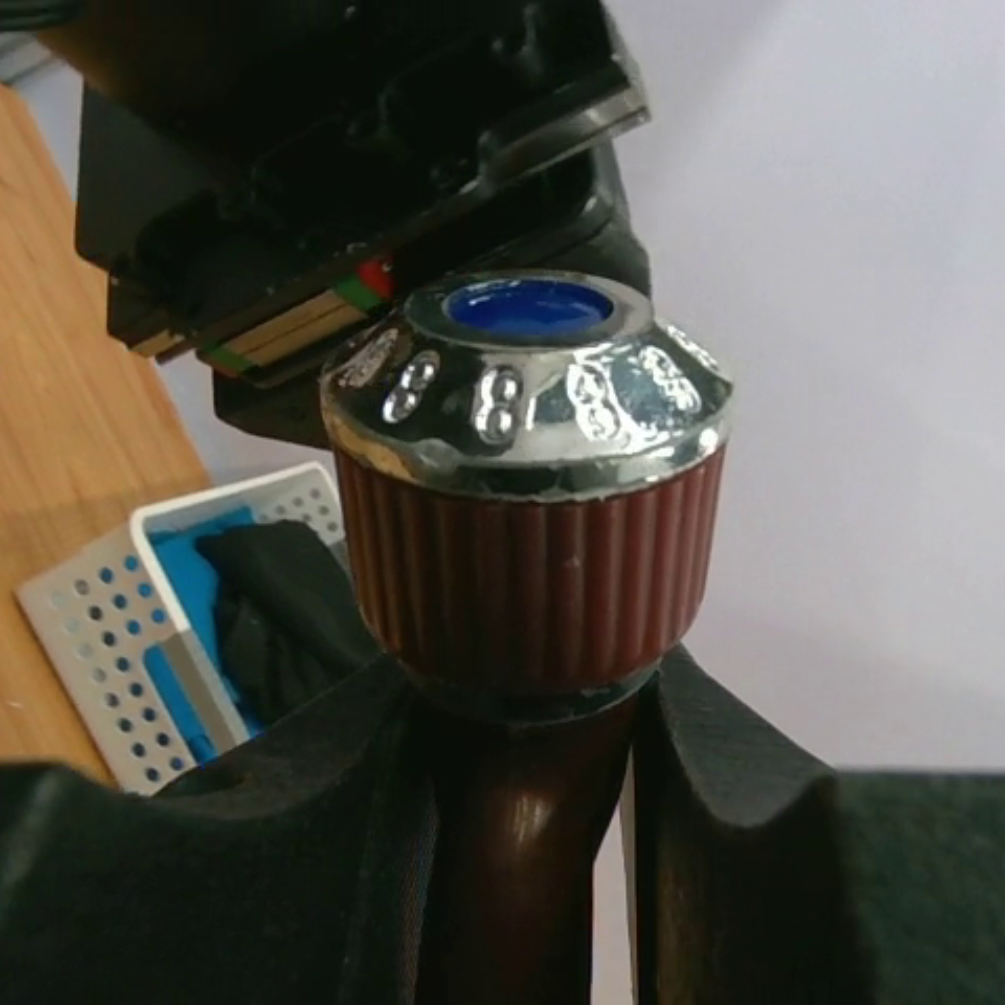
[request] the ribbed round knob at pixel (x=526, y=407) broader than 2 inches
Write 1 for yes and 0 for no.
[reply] 0
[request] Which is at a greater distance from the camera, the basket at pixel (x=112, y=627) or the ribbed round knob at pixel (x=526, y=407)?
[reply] the basket
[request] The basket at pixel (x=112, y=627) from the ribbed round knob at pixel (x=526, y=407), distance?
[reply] 45.2 centimeters
